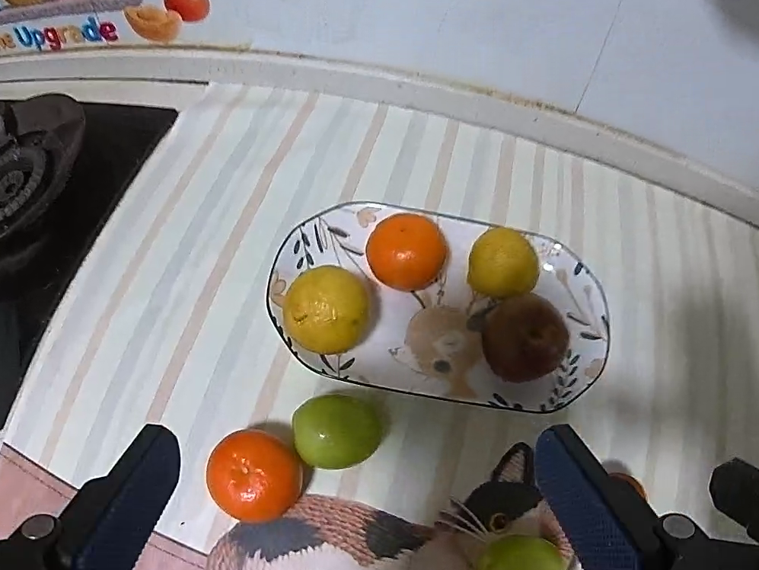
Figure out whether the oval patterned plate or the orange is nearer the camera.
The orange
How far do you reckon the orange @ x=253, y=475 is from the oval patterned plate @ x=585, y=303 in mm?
~293 mm
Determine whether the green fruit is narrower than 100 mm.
Yep
